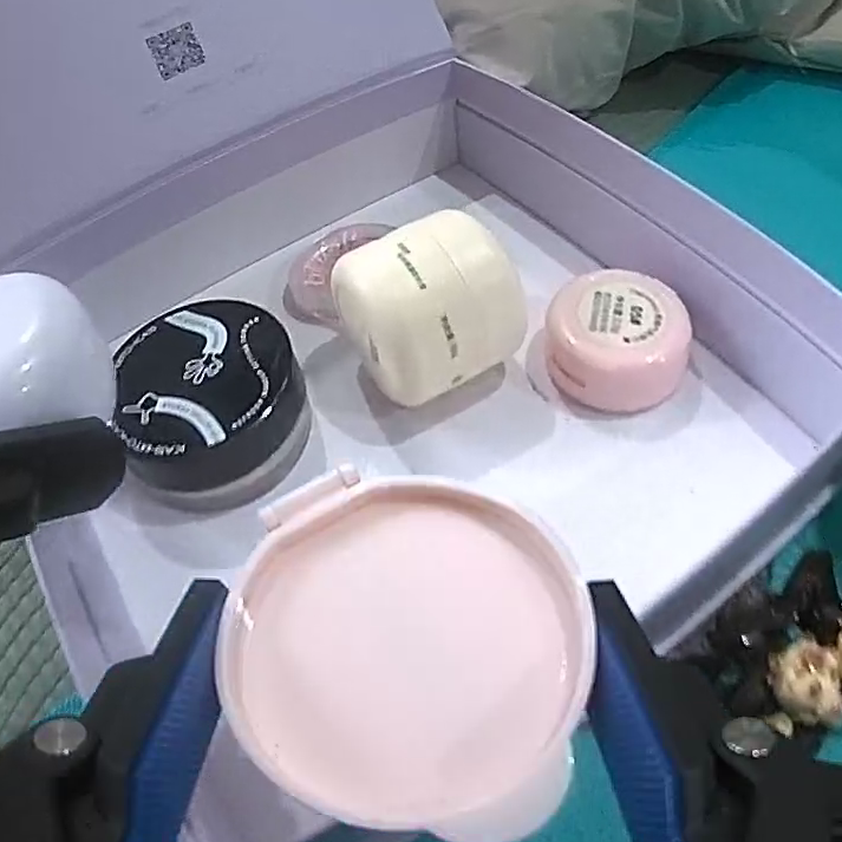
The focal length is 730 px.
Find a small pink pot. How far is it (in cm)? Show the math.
Pixel: (620, 337)
Opposite edges: (543, 330), (688, 354)
Apparent size = sqrt((688 - 543)**2 + (354 - 330)**2) = 147 px
Actual size ~ 5.0 cm
Distance = focal length * actual size / apparent size = 730 * 5.0 / 147 = 24.8 cm
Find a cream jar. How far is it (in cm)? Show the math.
Pixel: (431, 319)
Opposite edges: (350, 342), (518, 272)
Apparent size = sqrt((518 - 350)**2 + (342 - 272)**2) = 182 px
Actual size ~ 5.7 cm
Distance = focal length * actual size / apparent size = 730 * 5.7 / 182 = 22.9 cm
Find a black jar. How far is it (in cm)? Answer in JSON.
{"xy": [213, 396], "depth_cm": 22.4}
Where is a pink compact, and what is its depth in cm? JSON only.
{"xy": [402, 656], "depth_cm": 10.4}
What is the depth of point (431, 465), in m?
0.238
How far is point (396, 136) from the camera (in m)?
0.309
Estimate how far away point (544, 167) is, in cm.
28.7
